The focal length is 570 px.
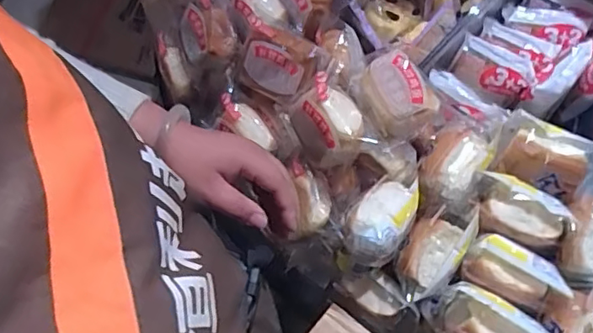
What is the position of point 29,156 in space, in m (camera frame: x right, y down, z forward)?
(-0.132, -0.005, 0.281)

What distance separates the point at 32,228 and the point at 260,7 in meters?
0.51

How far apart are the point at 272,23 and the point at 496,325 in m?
0.43

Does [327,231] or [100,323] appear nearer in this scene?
[100,323]

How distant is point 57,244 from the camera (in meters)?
0.27

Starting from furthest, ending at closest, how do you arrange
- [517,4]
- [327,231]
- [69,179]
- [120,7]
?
[120,7] > [517,4] > [327,231] > [69,179]

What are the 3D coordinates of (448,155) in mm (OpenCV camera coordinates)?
(163, -11, 610)

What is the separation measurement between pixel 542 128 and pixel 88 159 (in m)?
0.48

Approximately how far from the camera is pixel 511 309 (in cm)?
55.9

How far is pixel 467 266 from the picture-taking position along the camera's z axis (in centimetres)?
59.9

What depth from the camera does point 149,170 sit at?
358 mm

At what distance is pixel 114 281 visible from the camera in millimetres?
288

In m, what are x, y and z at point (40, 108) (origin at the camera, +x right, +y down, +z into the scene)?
(-0.136, -0.030, 0.301)

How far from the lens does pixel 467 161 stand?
60.9cm

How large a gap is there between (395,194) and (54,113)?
39.6cm

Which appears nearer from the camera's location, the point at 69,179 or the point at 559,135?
the point at 69,179

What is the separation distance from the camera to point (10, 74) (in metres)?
0.30

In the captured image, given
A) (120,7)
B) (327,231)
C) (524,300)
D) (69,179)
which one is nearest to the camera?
(69,179)

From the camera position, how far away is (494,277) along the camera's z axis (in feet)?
1.92

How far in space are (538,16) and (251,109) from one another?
39.0cm

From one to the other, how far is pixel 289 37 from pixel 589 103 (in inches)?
16.00

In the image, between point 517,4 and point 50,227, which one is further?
point 517,4

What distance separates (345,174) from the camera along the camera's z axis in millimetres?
679
